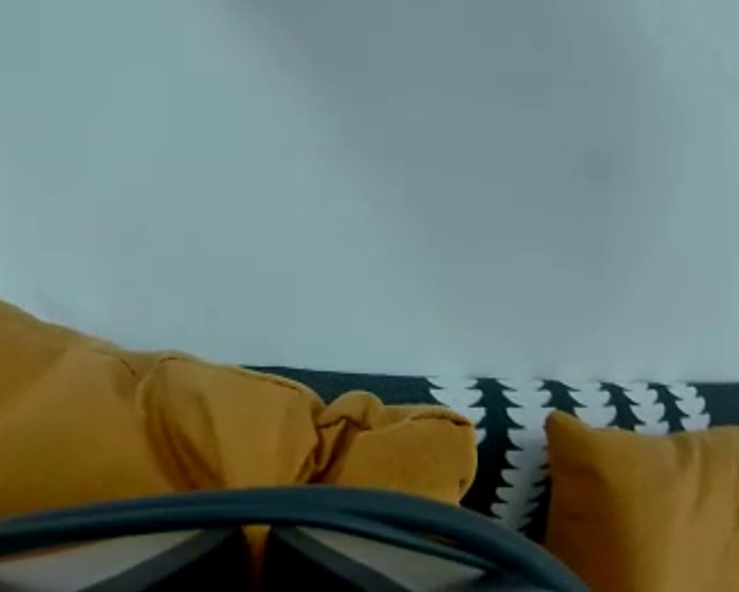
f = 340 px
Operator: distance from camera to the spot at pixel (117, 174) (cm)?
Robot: Its depth is about 23 centimetres.
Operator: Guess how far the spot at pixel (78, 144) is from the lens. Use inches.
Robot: That's 8 inches.
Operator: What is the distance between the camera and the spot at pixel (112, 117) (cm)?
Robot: Depth: 21 centimetres.
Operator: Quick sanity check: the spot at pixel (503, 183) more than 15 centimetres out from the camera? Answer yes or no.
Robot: Yes.
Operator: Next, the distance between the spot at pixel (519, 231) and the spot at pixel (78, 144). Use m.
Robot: Approximately 0.35 metres.
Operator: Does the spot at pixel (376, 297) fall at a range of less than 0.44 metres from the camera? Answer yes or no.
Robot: Yes.
